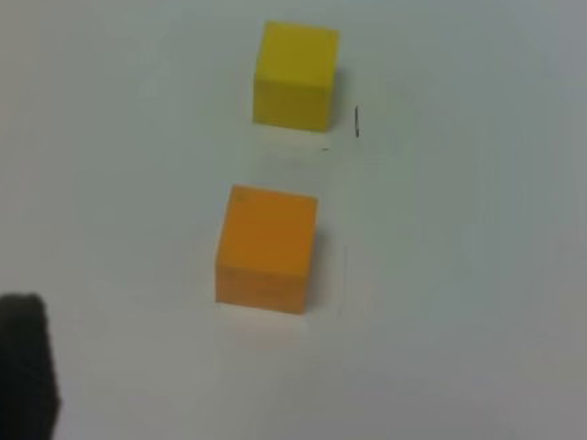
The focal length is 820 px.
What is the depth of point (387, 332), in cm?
38.6
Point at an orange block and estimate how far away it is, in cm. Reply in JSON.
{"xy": [267, 234], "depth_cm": 36.7}
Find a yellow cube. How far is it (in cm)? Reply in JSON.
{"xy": [294, 74], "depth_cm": 42.3}
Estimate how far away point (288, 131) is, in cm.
45.2
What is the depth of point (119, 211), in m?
0.415
